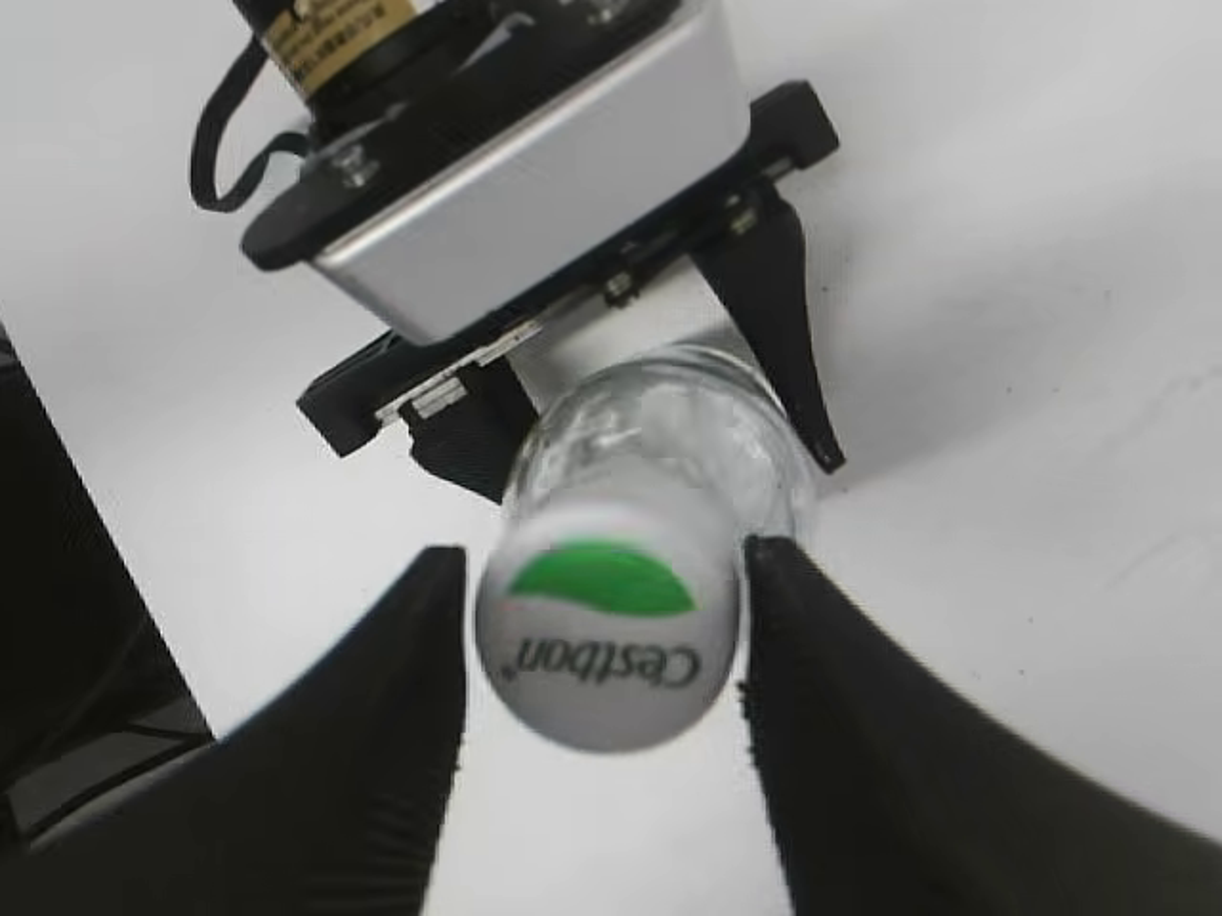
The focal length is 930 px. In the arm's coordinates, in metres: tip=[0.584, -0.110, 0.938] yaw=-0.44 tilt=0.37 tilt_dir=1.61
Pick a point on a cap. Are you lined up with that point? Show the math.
Cap: at (608, 640)
Where the gripper would land: (606, 619)
Offset right in the image ≈ 0.002 m
Offset up in the image ≈ 0.002 m
Image right, in the arm's axes = (cos(yaw), sin(yaw)) = (cos(-0.44), sin(-0.44)) = (0.905, -0.426)
Image up, in the arm's axes = (-sin(yaw), cos(yaw)) = (0.426, 0.905)
Move = offset right × image right + offset up × image up = 0.002 × (0.905, -0.426) + 0.002 × (0.426, 0.905) = (0.003, 0.001) m
New position = tip + move = (0.584, -0.110) + (0.003, 0.001) = (0.587, -0.109) m
Length of the move = √(0.003² + 0.001²) = 0.003 m
Lined up (within 0.02 m)? 0.003 < 0.02, so yes
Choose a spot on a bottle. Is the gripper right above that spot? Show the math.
Bottle: at (659, 439)
Where the gripper would land: (606, 619)
Offset right in the image ≈ 0.003 m
Offset up in the image ≈ 0.019 m
Image right, in the arm's axes = (cos(yaw), sin(yaw)) = (cos(-0.44), sin(-0.44)) = (0.905, -0.426)
Image up, in the arm's axes = (-sin(yaw), cos(yaw)) = (0.426, 0.905)
Move = offset right × image right + offset up × image up = 0.003 × (0.905, -0.426) + 0.019 × (0.426, 0.905) = (0.011, 0.016) m
New position = tip + move = (0.584, -0.110) + (0.011, 0.016) = (0.595, -0.094) m
Length of the move = √(0.011² + 0.016²) = 0.019 m
Lined up (within 0.02 m)? 0.019 < 0.02, so yes
